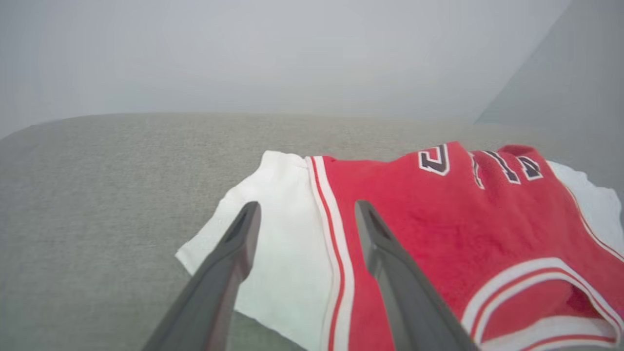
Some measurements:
Give the depth of the spot at pixel x=309, y=17 relative to the camera. Tell me briefly. About 37.1 centimeters.
Give the depth of the spot at pixel x=572, y=295 relative to the camera. Answer in a sentence. It's 18.5 centimeters away.
Checking: how far is the spot at pixel x=498, y=250 from my camera right now? Tell me briefly. 18.8 centimeters, roughly.
Is the spot at pixel x=193, y=232 at a shallower depth than the spot at pixel x=494, y=43? Write 1 for yes and 0 for no. 1
Has the spot at pixel x=266, y=273 got more than 30 centimeters of space between it and the camera? Write 1 for yes and 0 for no. 0
I'd like the distance from the camera to the spot at pixel x=50, y=299. Answer in a sentence. It's 16.5 centimeters away.
